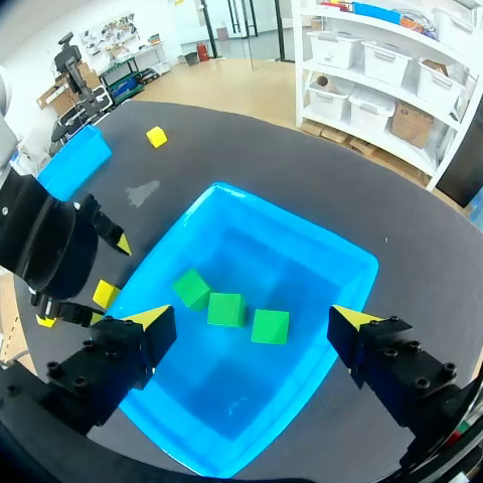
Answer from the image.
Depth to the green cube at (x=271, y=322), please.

0.169 m from the camera.

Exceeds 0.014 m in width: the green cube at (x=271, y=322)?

yes

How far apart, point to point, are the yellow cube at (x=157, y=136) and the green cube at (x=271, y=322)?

I get 0.401 m.

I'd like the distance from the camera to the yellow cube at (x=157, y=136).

0.364 m or so.

